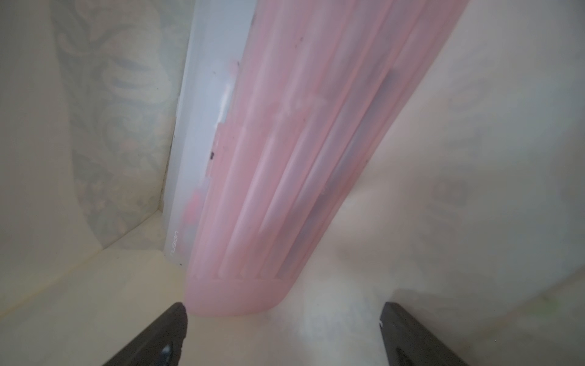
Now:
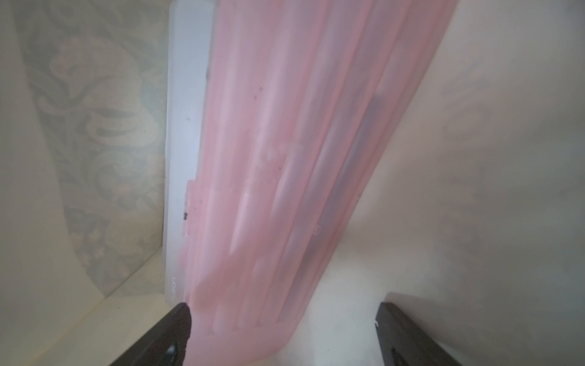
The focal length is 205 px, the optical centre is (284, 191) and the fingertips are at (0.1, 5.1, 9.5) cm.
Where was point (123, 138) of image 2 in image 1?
[136, 92]
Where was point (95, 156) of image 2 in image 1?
[107, 106]
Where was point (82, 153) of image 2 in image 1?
[94, 99]
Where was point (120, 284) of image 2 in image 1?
[117, 239]
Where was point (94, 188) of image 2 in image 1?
[102, 138]
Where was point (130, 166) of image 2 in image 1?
[139, 122]
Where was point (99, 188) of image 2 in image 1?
[106, 139]
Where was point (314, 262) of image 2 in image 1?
[316, 224]
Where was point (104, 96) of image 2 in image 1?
[123, 45]
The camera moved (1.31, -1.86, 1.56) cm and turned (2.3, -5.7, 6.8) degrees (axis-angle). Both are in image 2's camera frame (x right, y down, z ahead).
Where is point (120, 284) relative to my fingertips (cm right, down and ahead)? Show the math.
In image 1: (117, 239)
Lens distortion: small, but non-square pixels can throw off triangulation
Depth by eye ≈ 19.3 cm
Right of the camera ≈ -15.5 cm
Down from the camera ≈ 8.1 cm
Offset = (right, down, depth) - fingertips = (-15.5, 8.1, 19.3) - (0.1, 5.1, 9.5) = (-15.6, 3.0, 9.8) cm
Between the fingers? no
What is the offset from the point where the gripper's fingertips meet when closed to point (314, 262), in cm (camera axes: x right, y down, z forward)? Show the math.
In image 1: (316, 224)
Lens distortion: small
Corrected for the turn = (316, 224) rotated by (-2.3, 5.7, -6.8) degrees = (342, 228)
Parallax in y = 228 - 262 = -34 px
Pixels from centre = 228 - 191 = 37 px
Depth = (focal length × move down - pixels from centre × move ahead) / parallax = (205 × (-1.86) - 37 × 1.56) / (-34) = (-381.3 - 57.72) / (-34) = -439.02 / (-34) = 12.9 cm
Right of the camera ≈ 1.9 cm
Down from the camera ≈ 4.2 cm
Offset = (right, down, depth) - fingertips = (1.9, 4.2, 12.9) - (0.1, 5.1, 9.5) = (1.8, -0.9, 3.4) cm
Between the fingers? no
